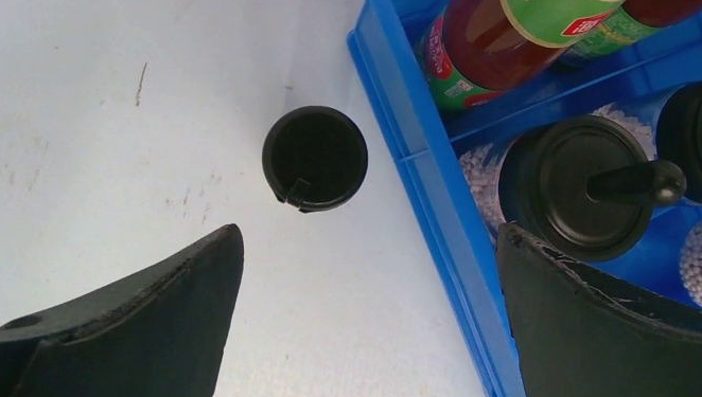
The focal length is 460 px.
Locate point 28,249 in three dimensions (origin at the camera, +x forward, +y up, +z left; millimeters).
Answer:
(255, -27, 175)

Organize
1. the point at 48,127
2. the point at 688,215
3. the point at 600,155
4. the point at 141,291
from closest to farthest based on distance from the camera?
the point at 141,291
the point at 600,155
the point at 48,127
the point at 688,215

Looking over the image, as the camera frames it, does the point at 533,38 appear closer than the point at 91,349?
No

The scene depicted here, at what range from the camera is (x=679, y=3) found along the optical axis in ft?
0.659

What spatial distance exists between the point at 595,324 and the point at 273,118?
0.227m

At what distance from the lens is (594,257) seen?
0.601ft

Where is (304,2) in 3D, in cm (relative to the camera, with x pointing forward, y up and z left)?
(28.1, 12.2, 2.8)

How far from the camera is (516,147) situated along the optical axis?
0.643 ft

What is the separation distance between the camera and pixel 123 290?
3.72 inches

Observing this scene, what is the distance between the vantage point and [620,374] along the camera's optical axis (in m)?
0.073

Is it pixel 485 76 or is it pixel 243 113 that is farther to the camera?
pixel 243 113

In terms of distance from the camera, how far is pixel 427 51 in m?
0.222

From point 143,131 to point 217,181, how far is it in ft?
0.164

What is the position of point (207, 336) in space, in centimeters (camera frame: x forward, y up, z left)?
(12.0, -3.5, 3.7)

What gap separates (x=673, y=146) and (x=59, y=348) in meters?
0.242

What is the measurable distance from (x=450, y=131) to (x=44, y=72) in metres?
0.232

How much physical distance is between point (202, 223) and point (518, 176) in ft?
0.585

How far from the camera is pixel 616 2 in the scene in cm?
13.6

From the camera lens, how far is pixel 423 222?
0.284m

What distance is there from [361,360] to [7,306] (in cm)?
19.7

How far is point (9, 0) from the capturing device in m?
0.255

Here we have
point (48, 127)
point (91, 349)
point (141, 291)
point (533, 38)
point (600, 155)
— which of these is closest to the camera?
point (91, 349)
